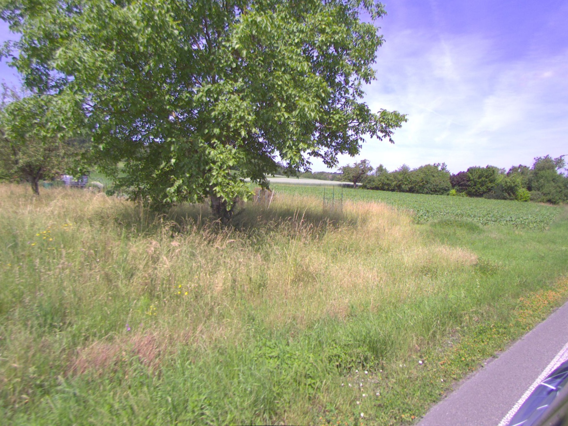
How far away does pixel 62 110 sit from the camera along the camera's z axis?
21.9 ft

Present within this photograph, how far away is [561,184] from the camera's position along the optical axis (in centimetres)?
7642

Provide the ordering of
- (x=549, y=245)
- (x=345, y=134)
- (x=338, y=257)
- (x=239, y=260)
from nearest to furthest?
(x=239, y=260) < (x=338, y=257) < (x=345, y=134) < (x=549, y=245)

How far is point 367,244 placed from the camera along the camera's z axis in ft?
32.8

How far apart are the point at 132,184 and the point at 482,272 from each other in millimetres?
10949

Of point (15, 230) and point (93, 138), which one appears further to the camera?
point (93, 138)

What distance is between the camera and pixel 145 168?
38.1 feet

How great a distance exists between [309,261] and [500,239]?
12142 mm

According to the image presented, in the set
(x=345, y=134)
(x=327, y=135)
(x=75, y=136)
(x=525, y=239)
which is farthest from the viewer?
(x=525, y=239)

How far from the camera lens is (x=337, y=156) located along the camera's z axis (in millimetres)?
12343

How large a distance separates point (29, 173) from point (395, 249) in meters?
15.9

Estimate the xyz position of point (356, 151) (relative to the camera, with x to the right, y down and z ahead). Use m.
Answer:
(2.30, -1.90, 11.40)

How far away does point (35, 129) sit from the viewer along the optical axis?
790 centimetres

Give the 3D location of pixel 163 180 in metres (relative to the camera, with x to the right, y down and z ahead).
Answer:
(-3.87, -1.02, 11.13)

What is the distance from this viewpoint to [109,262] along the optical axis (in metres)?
5.66

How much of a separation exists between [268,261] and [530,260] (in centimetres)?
869

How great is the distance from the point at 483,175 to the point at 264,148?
81.6 metres

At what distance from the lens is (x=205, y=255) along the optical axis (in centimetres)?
649

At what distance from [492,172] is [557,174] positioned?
15239 millimetres

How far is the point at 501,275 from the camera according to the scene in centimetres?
759

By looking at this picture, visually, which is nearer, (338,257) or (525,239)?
(338,257)

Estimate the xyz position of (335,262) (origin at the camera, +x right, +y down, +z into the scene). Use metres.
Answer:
(1.11, 1.03, 7.67)

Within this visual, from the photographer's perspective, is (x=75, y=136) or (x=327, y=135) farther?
(x=327, y=135)
